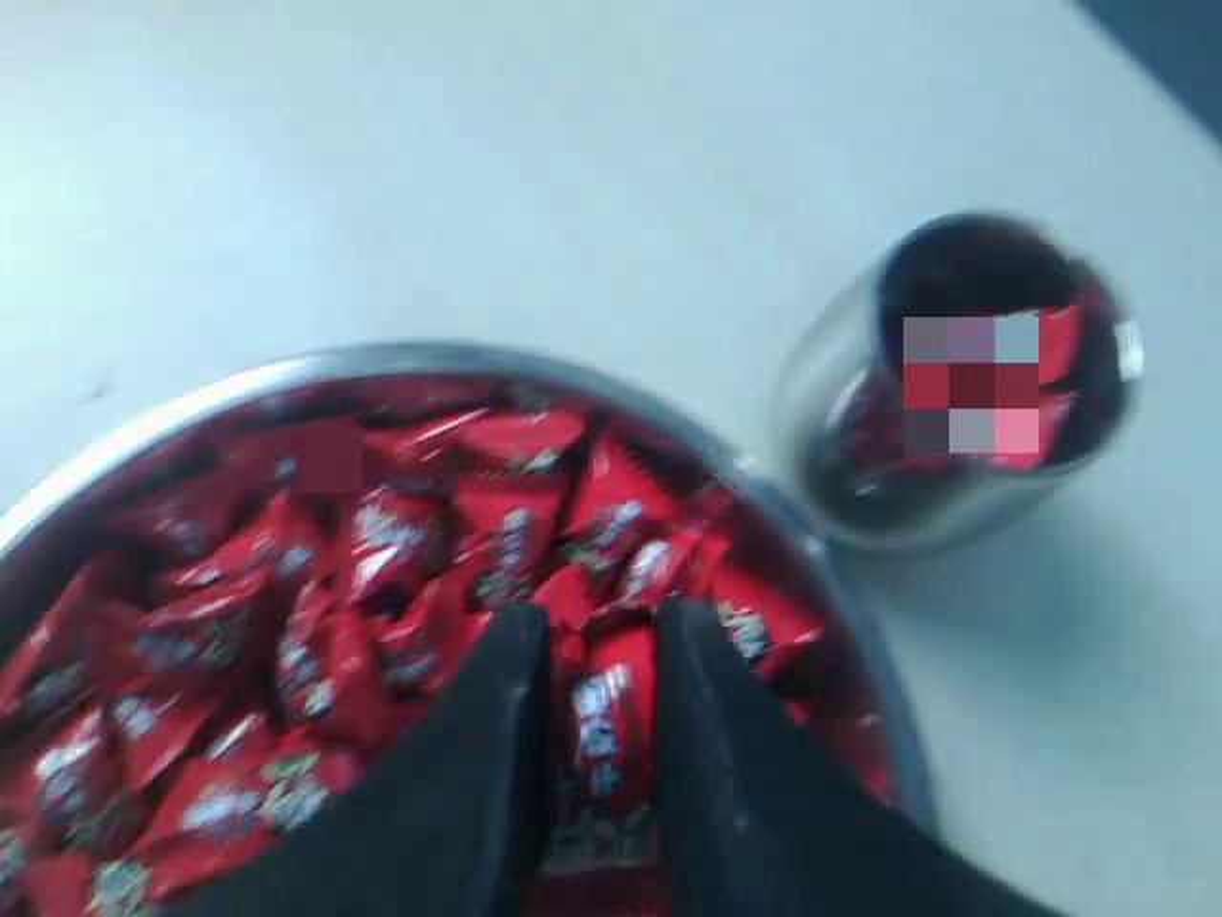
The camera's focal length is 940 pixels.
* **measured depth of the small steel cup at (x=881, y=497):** 234 millimetres
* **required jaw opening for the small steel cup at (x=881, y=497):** 88 millimetres
